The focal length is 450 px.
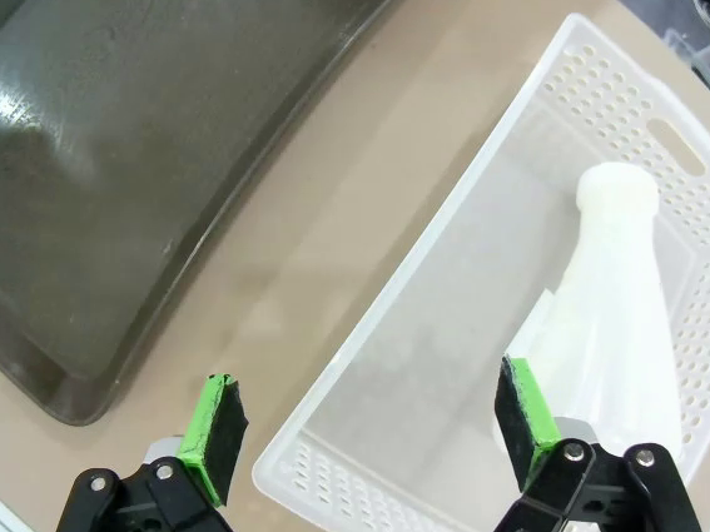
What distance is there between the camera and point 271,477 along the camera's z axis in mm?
165

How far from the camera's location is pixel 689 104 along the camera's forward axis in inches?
11.79

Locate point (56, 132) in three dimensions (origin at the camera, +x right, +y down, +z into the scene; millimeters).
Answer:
(-189, -86, 236)

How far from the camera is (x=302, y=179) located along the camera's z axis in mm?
252

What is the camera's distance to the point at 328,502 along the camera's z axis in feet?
0.592

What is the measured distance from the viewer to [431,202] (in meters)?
0.260

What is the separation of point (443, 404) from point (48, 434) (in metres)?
0.245

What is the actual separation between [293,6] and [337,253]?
0.165 meters

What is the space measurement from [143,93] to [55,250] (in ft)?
0.359

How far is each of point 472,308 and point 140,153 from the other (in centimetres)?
21.5

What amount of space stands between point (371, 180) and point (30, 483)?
294 millimetres

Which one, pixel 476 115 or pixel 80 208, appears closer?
pixel 80 208

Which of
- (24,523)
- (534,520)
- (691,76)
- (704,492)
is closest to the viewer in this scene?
(534,520)

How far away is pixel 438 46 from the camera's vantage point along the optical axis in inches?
10.67

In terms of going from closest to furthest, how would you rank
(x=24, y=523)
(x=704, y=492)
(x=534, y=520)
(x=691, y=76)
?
(x=534, y=520)
(x=24, y=523)
(x=704, y=492)
(x=691, y=76)

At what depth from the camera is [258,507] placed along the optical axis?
0.776 ft

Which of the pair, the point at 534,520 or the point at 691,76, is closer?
the point at 534,520

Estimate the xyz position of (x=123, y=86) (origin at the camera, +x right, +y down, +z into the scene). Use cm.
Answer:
(-14.5, -11.2, 24.3)

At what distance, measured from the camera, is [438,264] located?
255mm

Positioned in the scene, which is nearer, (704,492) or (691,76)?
(704,492)

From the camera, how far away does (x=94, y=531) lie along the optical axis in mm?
69

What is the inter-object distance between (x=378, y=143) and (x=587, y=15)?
0.715 feet

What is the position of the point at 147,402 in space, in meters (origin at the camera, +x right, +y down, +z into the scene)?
(-0.118, 0.077, 0.231)
